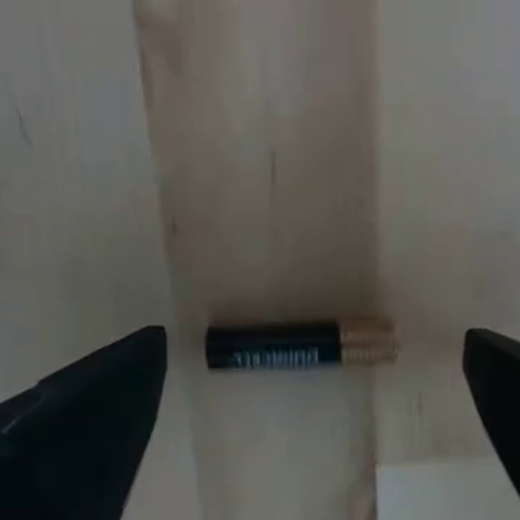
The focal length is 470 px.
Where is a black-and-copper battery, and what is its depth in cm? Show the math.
Location: (341, 341)
Edge pixels: (207, 351), (394, 340)
Size in pixels = √((394 - 207)² + (351 - 340)²) = 187 px
Real size ≈ 4.3 cm
Distance = focal length × real size / size in pixels = 470 × 4.3 / 187 = 10.8 cm
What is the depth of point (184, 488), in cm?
12.2
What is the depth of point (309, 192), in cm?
10.5
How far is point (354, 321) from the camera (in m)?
0.110
